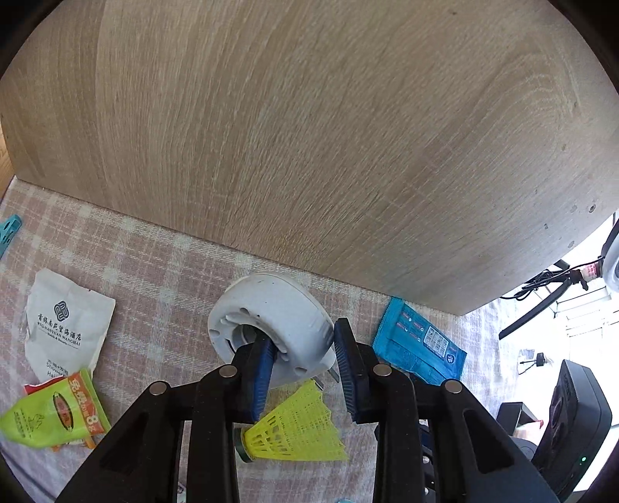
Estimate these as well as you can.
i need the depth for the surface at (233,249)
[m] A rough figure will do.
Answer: Close to 0.15 metres.
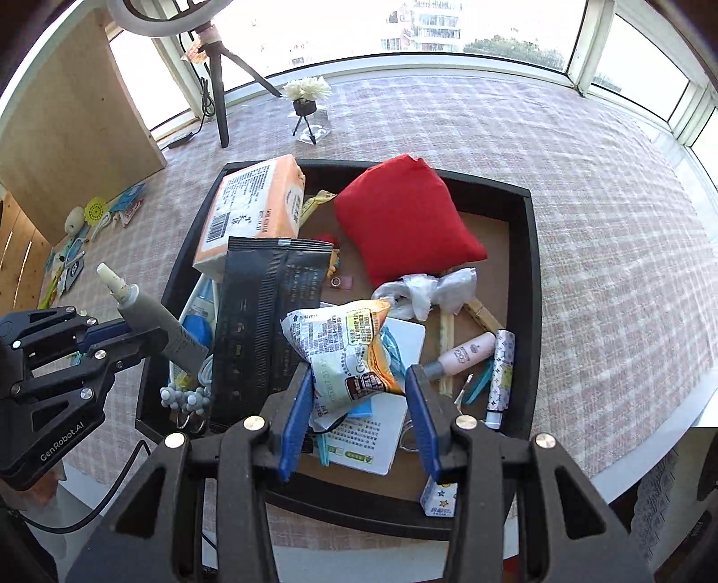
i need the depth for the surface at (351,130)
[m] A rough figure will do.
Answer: Close to 0.35 metres.
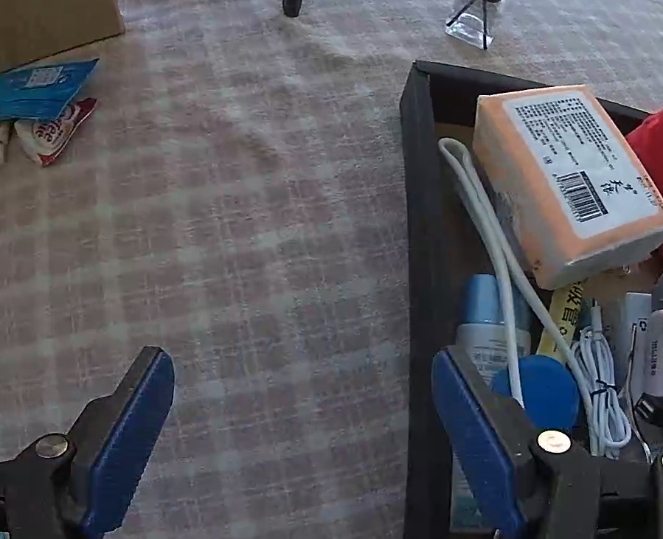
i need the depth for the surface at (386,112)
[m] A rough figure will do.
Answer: Close to 0.31 metres.
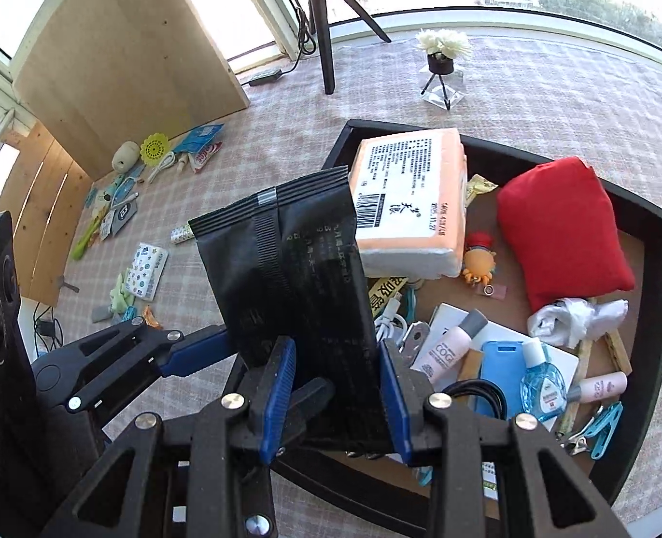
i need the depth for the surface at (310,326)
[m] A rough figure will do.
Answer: Close to 0.11 metres.
